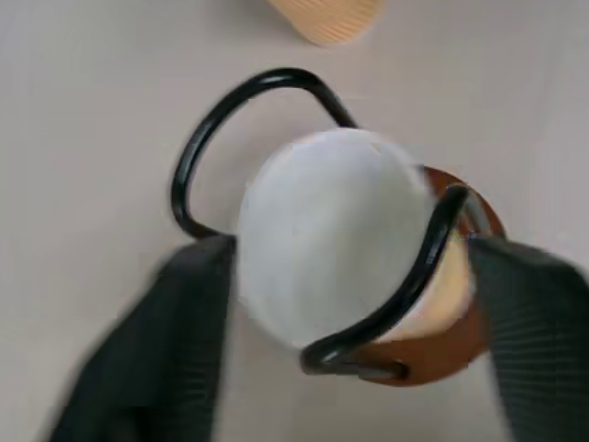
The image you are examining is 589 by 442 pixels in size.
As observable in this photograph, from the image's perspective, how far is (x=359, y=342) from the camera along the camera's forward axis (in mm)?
136

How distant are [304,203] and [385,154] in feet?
0.11

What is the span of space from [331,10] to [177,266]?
0.743 ft

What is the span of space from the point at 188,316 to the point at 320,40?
10.24 inches

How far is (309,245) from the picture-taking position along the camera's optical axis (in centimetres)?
18.5

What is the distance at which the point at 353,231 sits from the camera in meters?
0.18

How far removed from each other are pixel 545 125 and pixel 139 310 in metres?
0.23

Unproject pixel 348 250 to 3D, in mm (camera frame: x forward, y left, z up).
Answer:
(180, -18, -10)

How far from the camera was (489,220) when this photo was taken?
0.25 metres

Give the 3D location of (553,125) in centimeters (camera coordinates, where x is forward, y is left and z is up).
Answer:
(25.3, -12.2, 4.5)

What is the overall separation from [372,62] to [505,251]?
22.5 centimetres

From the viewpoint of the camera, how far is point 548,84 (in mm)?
259

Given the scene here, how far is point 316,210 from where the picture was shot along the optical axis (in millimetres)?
186

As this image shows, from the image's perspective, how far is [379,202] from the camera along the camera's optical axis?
177 millimetres

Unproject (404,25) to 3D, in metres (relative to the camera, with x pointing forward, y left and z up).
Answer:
(0.296, -0.061, 0.108)

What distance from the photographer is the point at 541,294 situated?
77 mm

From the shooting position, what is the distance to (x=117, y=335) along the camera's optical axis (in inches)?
2.92
